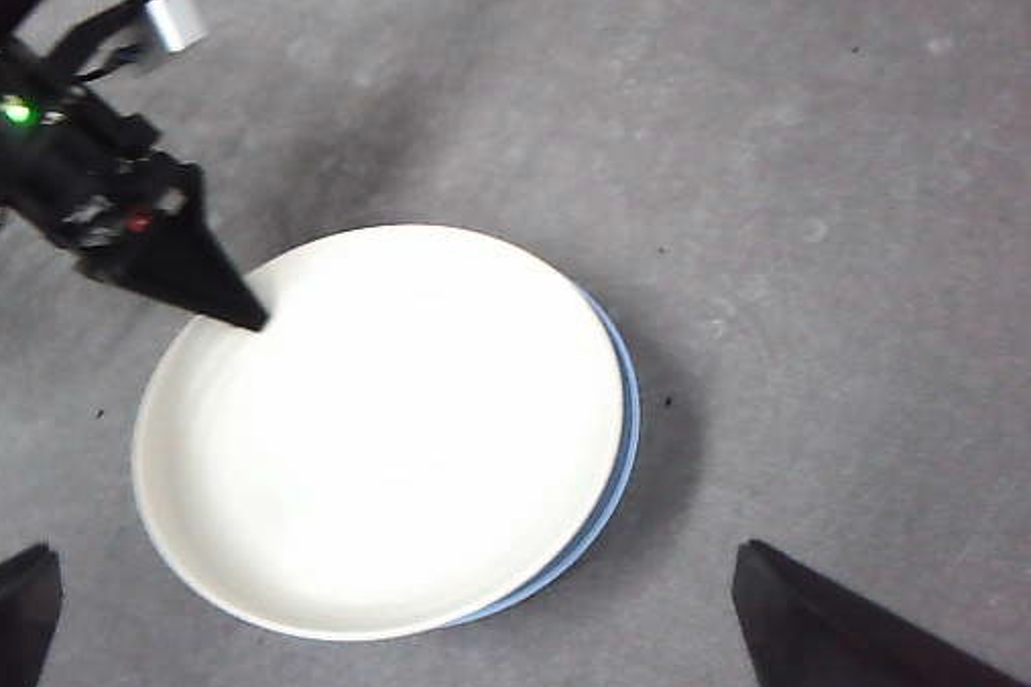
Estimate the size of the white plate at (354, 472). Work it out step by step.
True span: about 20.9 cm
Opposite edges: (171, 565), (586, 301)
Span in the image = sqrt((586 - 171)^2 + (565 - 301)^2) = 492 px
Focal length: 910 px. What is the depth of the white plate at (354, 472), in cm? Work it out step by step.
Distance = focal length * true span / span in the image = 910 * 20.9 / 492 = 38.7 cm
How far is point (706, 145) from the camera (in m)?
0.49
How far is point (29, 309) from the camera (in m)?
0.55
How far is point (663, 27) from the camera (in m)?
0.55
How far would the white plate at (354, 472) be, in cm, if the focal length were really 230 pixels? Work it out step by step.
Distance = focal length * true span / span in the image = 230 * 20.9 / 492 = 9.8 cm
